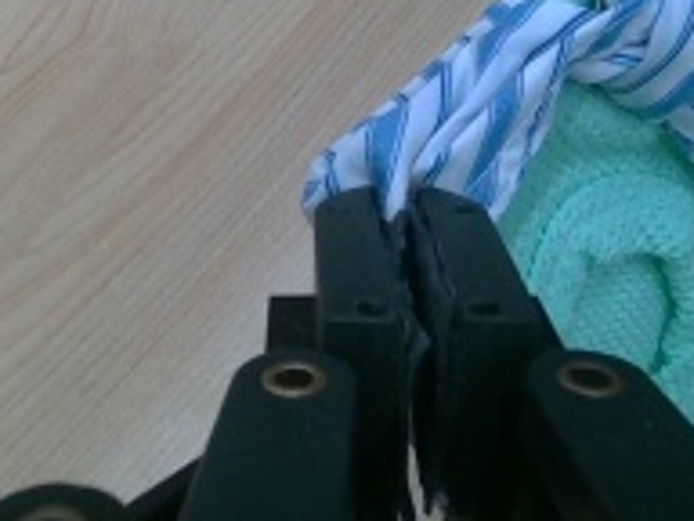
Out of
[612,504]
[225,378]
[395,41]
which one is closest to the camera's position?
[612,504]

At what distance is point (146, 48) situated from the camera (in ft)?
0.757

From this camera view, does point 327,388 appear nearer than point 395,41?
Yes

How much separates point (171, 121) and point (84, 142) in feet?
0.085

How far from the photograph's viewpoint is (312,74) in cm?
22.4

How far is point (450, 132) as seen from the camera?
0.094m

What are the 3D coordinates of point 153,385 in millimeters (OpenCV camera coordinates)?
(-49, 31, 198)

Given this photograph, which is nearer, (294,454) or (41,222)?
(294,454)

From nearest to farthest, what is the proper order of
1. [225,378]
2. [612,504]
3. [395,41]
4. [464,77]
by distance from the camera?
[612,504] → [464,77] → [225,378] → [395,41]

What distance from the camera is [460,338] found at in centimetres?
7.4

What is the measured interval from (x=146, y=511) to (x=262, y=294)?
5.54 inches

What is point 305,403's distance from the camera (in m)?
0.069

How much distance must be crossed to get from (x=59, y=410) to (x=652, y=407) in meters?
0.165

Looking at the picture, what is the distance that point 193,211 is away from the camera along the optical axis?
0.213 m

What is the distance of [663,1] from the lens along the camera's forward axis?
0.097m

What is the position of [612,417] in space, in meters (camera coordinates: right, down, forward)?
(0.021, 0.013, 0.065)

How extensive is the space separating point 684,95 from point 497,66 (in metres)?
0.029

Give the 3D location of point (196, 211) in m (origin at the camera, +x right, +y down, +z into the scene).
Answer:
(-0.041, -0.013, 0.212)

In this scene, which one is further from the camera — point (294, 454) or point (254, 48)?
point (254, 48)

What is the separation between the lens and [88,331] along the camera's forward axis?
0.668 ft

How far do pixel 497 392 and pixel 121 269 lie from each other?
15.3cm

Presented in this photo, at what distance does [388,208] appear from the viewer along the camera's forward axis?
3.76 inches
